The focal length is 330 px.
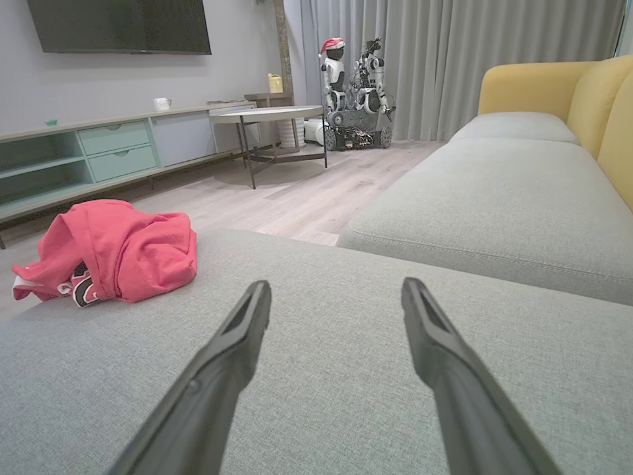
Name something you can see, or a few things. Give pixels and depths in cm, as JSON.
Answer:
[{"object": "garment", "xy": [114, 251], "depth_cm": 40.0}]

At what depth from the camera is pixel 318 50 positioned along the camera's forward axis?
3950 mm

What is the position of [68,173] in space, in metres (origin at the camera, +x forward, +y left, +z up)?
(2.090, 1.539, 0.398)

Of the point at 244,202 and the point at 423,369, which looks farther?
the point at 244,202

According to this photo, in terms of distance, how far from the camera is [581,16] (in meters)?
2.643

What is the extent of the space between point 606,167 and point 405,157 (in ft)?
6.390

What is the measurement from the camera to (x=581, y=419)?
0.198 m

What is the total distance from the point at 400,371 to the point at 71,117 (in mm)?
2598

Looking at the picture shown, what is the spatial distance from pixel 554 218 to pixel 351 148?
2963mm

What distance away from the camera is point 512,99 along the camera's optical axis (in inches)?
94.69

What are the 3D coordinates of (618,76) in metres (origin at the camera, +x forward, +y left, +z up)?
(1.177, -1.139, 0.611)

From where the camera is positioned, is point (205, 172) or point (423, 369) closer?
point (423, 369)

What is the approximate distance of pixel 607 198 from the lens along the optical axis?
2.199ft

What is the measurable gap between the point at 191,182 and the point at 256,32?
178.7 centimetres

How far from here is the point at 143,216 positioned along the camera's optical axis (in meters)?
0.477

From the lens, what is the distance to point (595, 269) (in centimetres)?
45.8

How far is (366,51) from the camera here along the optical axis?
10.846 feet

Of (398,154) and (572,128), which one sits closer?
(572,128)
